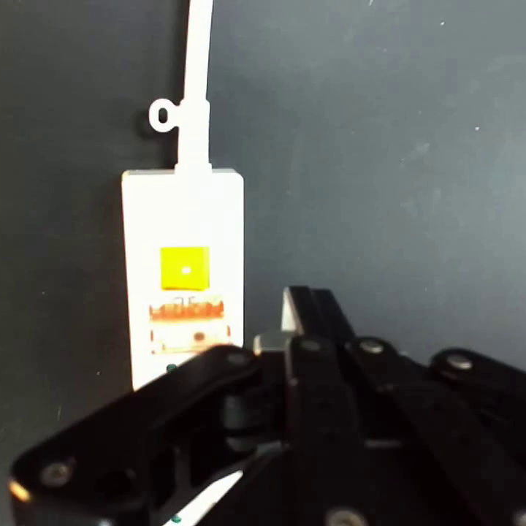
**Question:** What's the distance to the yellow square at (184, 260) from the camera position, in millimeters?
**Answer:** ~226 mm

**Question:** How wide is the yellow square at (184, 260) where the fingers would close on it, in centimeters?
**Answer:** ~2.0 cm

